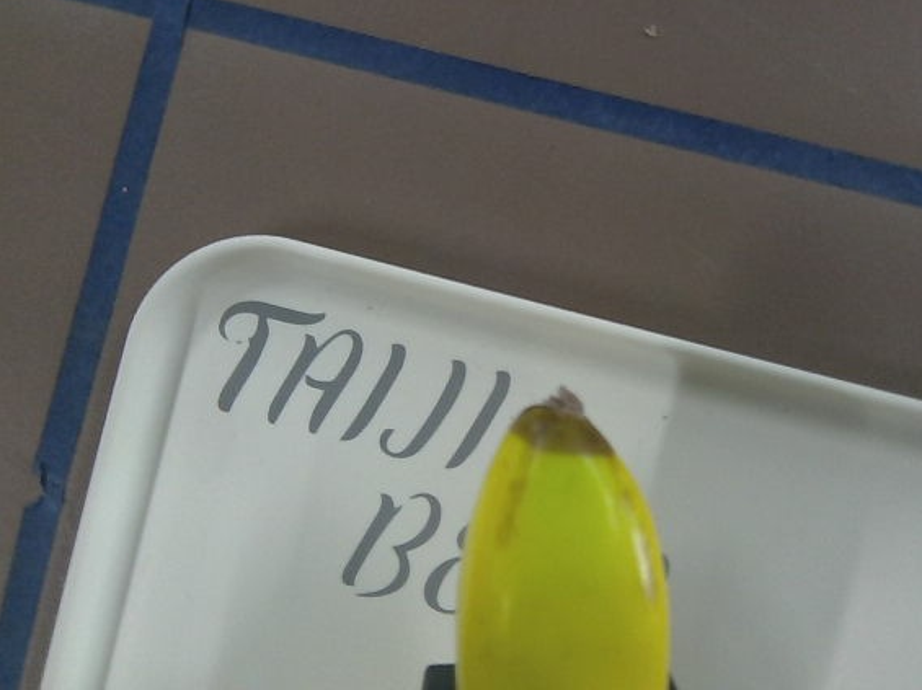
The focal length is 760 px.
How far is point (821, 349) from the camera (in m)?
0.197
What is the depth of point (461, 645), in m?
0.140
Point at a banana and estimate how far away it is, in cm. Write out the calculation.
Position in the image: (562, 583)
Edge pixels: (467, 539), (658, 539)
Size in pixels = 658 - 467 = 191 px
Real size ≈ 3.6 cm
Distance from the camera = focal length · real size / size in pixels = 760 · 3.6 / 191 = 14.3 cm
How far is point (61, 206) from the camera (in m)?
0.206
